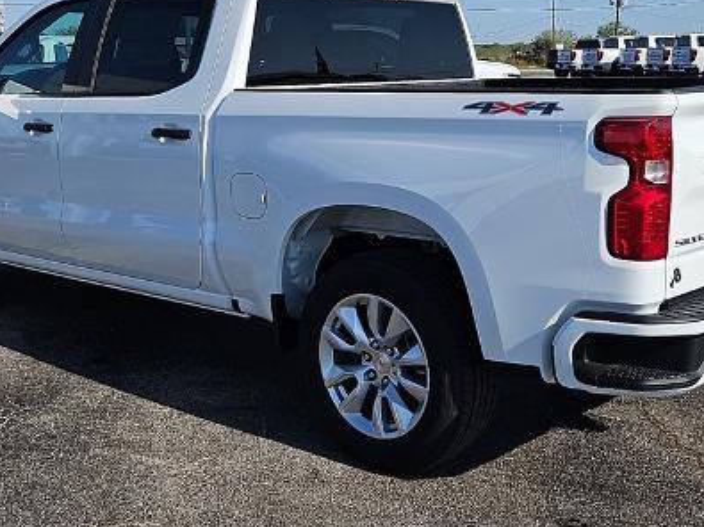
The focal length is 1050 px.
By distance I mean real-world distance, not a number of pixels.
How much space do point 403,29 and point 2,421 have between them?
2.79m

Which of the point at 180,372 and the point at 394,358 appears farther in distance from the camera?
the point at 180,372

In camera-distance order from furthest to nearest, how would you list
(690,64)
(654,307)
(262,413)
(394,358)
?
(690,64) > (262,413) > (394,358) > (654,307)

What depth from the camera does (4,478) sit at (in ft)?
13.8

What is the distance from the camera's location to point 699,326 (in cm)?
345

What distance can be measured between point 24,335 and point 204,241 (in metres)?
1.99

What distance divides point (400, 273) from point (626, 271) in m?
0.92

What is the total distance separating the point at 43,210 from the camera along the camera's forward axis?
552cm

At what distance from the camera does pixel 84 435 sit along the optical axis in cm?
465

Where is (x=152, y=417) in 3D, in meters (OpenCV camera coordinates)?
(-0.91, 0.70, 4.86)

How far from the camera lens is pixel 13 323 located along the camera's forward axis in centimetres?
642

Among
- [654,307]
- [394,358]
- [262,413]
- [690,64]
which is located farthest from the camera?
[690,64]

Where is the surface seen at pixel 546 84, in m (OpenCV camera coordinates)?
(0.82, -0.76, 4.42)

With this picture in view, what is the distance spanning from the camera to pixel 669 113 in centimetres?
332

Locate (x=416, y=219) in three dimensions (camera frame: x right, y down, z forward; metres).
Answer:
(0.24, -0.16, 3.97)

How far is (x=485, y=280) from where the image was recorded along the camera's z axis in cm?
373

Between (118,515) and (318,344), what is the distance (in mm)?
1015

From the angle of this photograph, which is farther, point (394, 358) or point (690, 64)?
point (690, 64)

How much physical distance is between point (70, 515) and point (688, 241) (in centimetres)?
239

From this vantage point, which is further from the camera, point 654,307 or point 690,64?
point 690,64

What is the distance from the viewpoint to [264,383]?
529 centimetres

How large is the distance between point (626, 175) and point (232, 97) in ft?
6.19

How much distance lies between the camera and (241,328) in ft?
20.6
